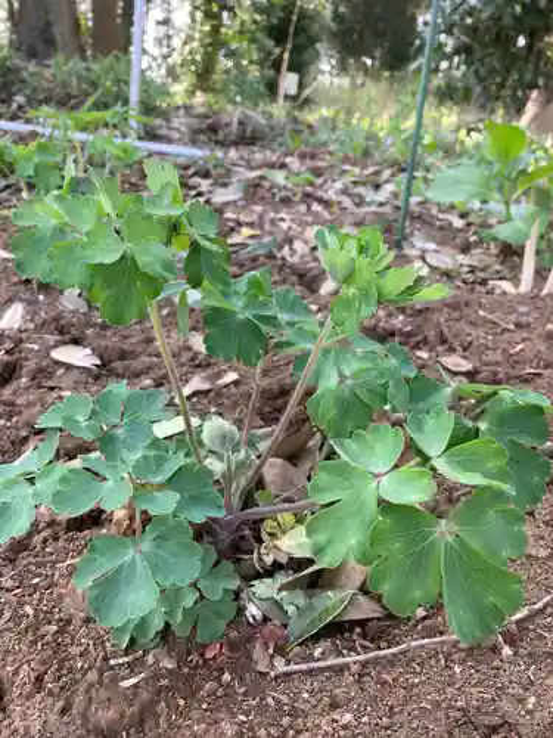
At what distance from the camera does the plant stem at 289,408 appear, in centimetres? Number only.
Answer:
68.6
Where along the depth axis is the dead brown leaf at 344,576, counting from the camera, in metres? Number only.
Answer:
0.714
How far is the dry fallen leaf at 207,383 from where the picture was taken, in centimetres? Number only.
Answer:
90.0
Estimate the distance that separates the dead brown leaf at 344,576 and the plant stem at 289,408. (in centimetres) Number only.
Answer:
10.9
